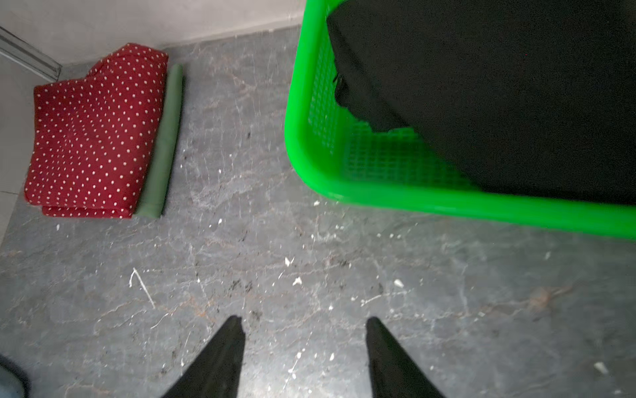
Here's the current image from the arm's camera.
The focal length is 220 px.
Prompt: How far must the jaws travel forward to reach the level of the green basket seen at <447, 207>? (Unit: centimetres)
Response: 7.1

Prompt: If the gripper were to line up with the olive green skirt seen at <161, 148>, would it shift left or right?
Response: left

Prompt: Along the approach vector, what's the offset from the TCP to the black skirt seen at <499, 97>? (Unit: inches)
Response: 4.0

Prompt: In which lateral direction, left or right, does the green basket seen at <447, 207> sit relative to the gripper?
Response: right

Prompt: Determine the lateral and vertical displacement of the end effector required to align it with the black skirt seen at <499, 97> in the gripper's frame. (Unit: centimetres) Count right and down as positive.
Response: (12.9, -7.8)

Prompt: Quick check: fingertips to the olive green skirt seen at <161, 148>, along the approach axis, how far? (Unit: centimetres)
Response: 26.1

